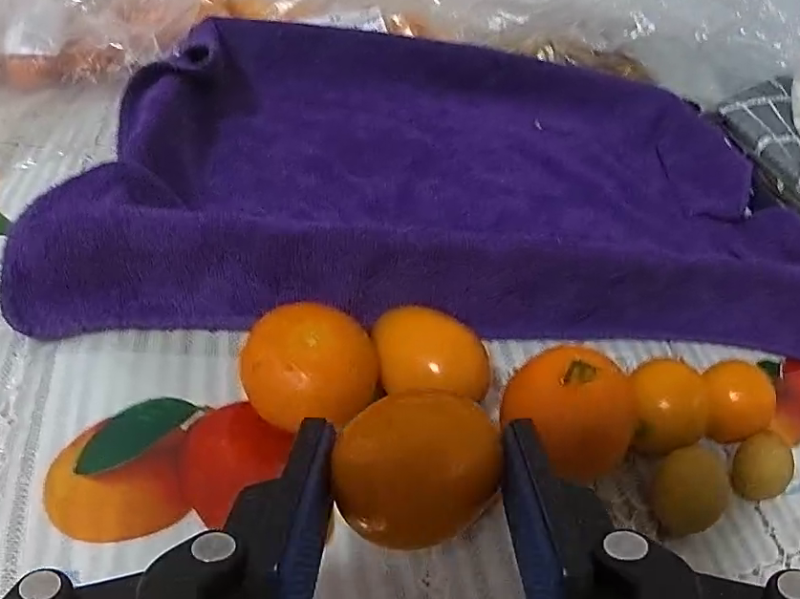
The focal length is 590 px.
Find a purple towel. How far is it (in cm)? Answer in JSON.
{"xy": [359, 172], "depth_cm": 26.6}
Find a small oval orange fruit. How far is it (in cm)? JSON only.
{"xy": [307, 362], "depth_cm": 15.4}
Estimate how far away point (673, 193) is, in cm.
32.4
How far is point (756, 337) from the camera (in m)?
0.24
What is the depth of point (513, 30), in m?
0.37
